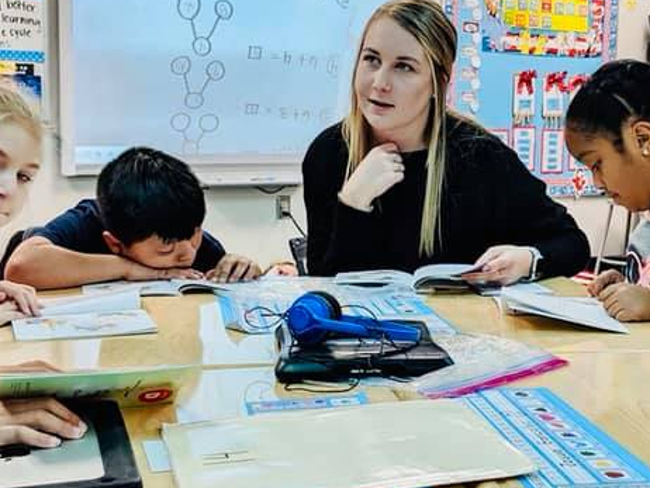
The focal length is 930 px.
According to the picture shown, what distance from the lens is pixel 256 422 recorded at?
1.00 m

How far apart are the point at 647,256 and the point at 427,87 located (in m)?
0.60

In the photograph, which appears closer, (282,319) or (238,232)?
(282,319)

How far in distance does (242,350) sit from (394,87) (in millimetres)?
868

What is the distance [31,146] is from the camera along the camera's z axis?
1595 mm

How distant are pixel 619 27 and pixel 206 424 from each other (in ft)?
14.3

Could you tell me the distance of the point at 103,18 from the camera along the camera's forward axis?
11.7 ft

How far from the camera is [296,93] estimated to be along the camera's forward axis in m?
3.94

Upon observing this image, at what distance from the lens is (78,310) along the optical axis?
1.62 metres

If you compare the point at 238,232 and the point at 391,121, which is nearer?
the point at 391,121

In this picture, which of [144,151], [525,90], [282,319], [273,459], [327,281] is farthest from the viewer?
[525,90]

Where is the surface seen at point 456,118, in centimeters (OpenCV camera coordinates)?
(30, -29, 214)

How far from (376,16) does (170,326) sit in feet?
3.01

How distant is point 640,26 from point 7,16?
126 inches

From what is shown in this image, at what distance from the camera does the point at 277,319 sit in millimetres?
1516

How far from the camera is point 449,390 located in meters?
1.14

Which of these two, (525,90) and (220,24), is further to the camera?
(525,90)

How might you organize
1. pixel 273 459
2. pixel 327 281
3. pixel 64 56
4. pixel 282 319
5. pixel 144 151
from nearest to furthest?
1. pixel 273 459
2. pixel 282 319
3. pixel 327 281
4. pixel 144 151
5. pixel 64 56

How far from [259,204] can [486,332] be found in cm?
261

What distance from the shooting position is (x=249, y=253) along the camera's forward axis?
3.97m

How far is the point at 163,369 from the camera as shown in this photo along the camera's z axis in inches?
39.1

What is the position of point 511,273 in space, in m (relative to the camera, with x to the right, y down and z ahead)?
(0.36, 0.06, 1.79)

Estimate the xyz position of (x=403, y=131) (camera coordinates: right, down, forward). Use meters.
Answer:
(0.17, -0.25, 2.07)
